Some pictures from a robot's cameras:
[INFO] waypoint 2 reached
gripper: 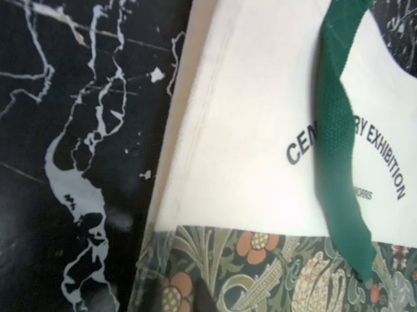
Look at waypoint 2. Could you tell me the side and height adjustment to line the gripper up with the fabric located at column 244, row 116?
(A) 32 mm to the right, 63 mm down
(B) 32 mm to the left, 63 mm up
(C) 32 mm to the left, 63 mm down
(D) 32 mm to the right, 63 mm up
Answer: D
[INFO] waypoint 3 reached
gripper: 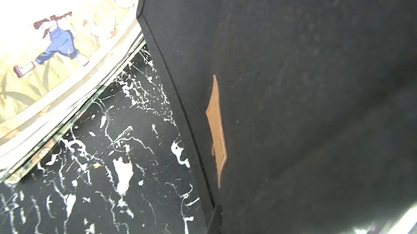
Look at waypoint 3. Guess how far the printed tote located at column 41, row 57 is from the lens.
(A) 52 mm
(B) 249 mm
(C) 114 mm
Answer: B
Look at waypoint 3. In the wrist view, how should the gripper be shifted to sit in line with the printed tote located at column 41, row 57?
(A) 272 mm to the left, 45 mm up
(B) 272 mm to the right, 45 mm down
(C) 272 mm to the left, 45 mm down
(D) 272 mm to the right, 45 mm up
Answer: A
